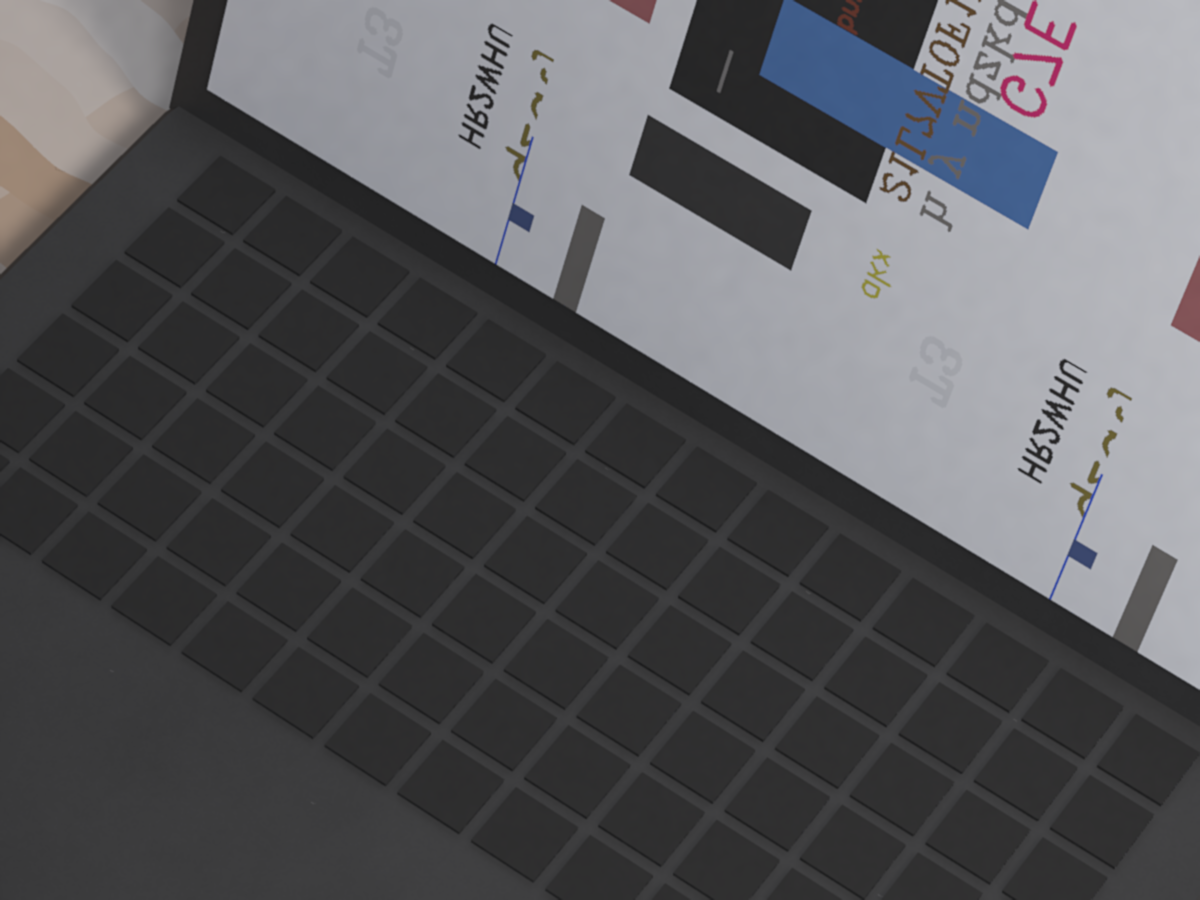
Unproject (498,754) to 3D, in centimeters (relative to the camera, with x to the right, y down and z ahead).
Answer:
(-2.1, 6.4, 93.8)

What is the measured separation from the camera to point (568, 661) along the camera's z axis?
0.95 metres

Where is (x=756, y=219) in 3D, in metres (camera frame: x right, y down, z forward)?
(0.034, -0.049, 0.957)

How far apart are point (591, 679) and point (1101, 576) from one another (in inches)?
4.36

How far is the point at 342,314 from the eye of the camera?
1001 mm

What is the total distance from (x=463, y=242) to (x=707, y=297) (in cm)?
6.4

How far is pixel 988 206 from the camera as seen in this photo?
0.92m

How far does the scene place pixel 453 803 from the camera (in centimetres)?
93.1

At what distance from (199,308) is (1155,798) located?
9.42 inches

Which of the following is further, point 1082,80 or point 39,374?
point 39,374

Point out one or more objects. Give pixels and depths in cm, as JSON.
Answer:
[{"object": "laptop", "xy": [616, 461], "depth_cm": 98.3}]

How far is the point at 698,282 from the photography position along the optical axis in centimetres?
97.3

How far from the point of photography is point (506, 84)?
97.7 cm

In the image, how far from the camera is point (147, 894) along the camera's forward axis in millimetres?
915

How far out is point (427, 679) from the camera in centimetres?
94.8

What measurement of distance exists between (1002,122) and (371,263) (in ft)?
0.55

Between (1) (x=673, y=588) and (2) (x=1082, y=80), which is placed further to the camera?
(1) (x=673, y=588)
